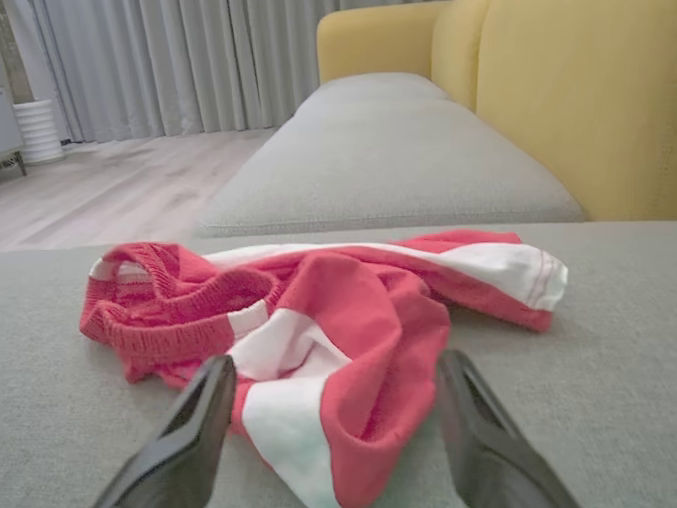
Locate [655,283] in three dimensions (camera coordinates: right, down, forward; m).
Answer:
(0.218, 0.020, 0.341)

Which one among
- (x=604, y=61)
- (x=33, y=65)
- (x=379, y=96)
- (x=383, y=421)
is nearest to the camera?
(x=383, y=421)

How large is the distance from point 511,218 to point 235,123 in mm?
3536

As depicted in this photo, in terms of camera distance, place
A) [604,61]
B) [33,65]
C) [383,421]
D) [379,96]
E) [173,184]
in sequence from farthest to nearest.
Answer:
[33,65] → [173,184] → [379,96] → [604,61] → [383,421]

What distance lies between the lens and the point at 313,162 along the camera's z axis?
0.849m

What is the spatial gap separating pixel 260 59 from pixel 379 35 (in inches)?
49.33

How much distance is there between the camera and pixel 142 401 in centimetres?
25.7

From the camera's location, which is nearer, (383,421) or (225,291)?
(383,421)

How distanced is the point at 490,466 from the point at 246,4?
401.6 cm

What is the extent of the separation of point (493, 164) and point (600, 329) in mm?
544

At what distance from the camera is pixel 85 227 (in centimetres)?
193.8

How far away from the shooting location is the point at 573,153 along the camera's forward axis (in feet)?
2.584

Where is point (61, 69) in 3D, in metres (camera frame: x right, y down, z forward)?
(-2.066, -1.366, 3.847)

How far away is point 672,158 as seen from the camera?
587 mm

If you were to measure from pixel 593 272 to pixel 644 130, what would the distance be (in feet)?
1.133

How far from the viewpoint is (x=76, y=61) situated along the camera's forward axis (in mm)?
3823

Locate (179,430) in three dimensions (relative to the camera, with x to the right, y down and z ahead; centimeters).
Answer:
(-2.8, 3.1, 8.4)

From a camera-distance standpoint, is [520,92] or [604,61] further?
[520,92]

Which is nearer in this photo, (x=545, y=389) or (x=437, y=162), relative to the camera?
(x=545, y=389)

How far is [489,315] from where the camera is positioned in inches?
12.08

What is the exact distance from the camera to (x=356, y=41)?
9.302 ft

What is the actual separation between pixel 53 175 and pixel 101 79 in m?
1.274

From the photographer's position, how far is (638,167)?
0.622 m
